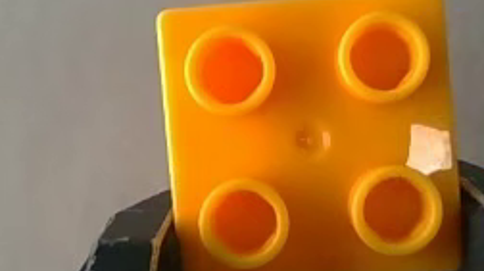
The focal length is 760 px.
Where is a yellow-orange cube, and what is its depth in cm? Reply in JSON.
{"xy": [308, 104], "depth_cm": 8.7}
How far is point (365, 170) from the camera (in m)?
0.086
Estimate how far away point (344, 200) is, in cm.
8.6
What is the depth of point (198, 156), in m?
0.087
